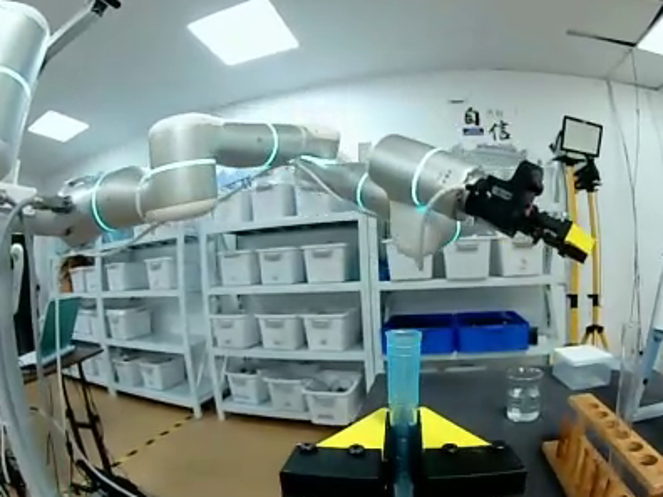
Camera distance of the slim translucent blue tube located at (402, 397)? Answer: It's about 0.12 m away.
The spot at pixel (231, 94) closer than 7.4 m to the lens? Answer: Yes
Distance, the spot at pixel (231, 94) to the slim translucent blue tube located at (402, 397)? Answer: roughly 3.33 m
Range to the spot at pixel (638, 477)? Answer: Around 0.16 m.
From where this photo was taken, how far away is the spot at pixel (200, 399)? Answer: 2.41 m.
Camera-to-spot at pixel (223, 74) range? Answer: About 2.61 m from the camera.
What is the direct line distance between the spot at pixel (421, 208) and the spot at pixel (200, 399)? Answer: Close to 2.51 m.
